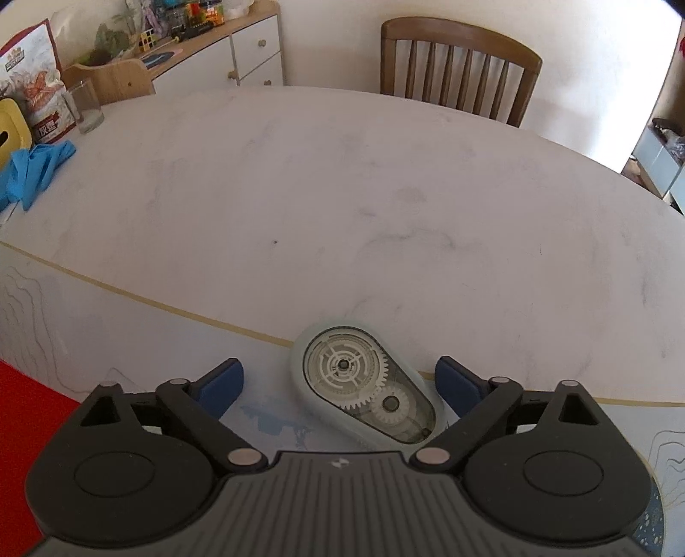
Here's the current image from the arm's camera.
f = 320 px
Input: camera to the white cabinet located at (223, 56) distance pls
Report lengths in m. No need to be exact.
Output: Depth: 0.54 m.
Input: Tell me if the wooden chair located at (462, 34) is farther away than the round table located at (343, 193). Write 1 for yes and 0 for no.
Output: 1
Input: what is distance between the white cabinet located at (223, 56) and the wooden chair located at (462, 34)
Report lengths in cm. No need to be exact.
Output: 60 cm or so.
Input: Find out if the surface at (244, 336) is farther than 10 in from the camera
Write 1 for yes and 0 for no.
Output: 0
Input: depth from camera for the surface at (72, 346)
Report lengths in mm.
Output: 157 mm from the camera.
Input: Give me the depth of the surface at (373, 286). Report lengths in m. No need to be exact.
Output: Close to 0.18 m.
